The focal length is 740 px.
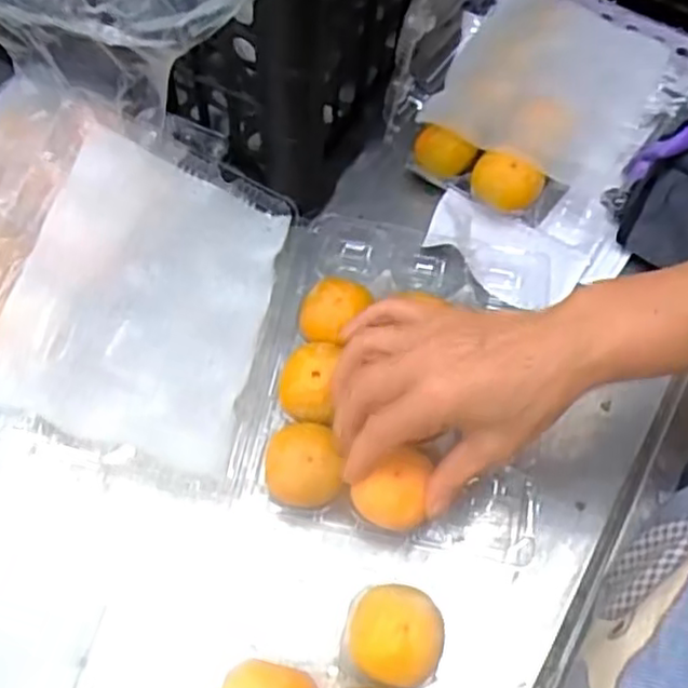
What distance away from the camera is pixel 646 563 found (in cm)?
35.1

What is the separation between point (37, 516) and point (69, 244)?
16.2cm

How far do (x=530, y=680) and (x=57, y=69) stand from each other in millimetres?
485

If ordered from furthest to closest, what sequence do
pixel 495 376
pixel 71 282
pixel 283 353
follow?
pixel 283 353 → pixel 71 282 → pixel 495 376

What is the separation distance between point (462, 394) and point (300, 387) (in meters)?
0.11

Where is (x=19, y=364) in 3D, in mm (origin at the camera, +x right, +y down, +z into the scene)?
(-185, 12, 421)

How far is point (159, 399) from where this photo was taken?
442 millimetres

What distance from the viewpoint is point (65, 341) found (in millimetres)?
428

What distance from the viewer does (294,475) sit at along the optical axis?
42.0 centimetres

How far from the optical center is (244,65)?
0.49m

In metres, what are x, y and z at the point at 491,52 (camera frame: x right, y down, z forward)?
(0.117, -0.232, 0.588)

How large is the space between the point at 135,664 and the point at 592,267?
40.0cm

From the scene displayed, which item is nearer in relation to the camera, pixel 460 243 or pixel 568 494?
pixel 568 494

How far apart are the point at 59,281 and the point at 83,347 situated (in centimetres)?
4.4

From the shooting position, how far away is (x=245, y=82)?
49.7cm

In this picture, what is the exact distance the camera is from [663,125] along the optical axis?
59.4cm

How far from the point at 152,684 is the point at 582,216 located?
1.393 feet

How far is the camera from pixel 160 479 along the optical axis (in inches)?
17.27

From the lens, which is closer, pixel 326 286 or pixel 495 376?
pixel 495 376

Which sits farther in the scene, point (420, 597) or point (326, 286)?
point (326, 286)

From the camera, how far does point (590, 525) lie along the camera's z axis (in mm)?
452

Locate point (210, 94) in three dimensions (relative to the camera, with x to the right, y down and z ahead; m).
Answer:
(-0.099, -0.184, 0.544)

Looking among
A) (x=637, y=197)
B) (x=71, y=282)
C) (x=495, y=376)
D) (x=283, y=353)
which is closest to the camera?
(x=495, y=376)
